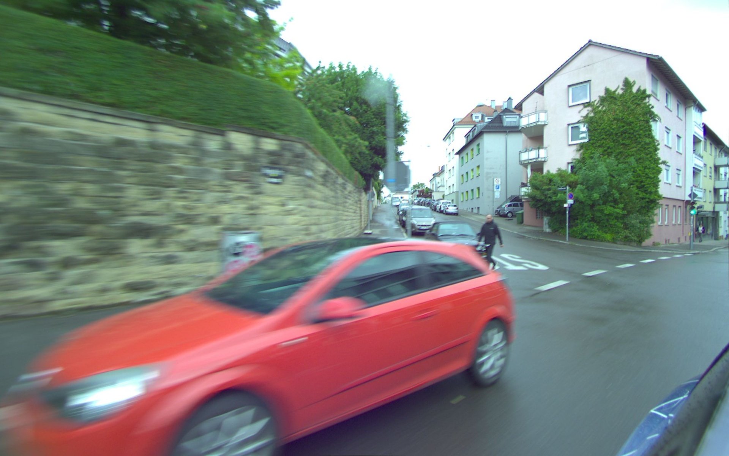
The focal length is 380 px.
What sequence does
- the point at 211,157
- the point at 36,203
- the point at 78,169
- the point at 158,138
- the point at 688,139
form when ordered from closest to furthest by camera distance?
the point at 36,203, the point at 78,169, the point at 158,138, the point at 211,157, the point at 688,139

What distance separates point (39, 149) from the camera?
5.29 meters

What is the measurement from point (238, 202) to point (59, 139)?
2.74 meters

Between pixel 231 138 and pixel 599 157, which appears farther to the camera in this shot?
pixel 599 157

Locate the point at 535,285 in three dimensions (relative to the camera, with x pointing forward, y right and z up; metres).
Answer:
(8.91, 4.15, -1.41)

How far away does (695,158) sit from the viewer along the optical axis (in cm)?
3332

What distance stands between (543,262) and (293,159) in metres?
9.19

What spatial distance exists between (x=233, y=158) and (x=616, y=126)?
28.2 metres

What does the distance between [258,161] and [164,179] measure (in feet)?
5.70

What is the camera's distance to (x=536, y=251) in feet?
52.4

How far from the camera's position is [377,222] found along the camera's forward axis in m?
32.2

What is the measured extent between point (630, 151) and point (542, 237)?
8.33 metres

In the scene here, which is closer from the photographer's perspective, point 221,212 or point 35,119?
point 35,119

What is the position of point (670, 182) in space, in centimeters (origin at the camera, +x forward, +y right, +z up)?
(2873, 2370, 301)

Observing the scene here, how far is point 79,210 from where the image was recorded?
5.50 metres

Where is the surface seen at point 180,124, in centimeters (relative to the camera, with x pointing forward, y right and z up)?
(651, -309, 165)

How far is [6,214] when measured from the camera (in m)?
4.99

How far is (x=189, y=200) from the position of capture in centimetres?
650

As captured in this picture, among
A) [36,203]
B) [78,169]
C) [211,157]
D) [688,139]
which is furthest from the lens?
[688,139]

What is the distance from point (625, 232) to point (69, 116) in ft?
92.0

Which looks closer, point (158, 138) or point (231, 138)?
point (158, 138)

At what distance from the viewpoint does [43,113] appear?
5366 mm

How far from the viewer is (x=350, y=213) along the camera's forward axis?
692 inches
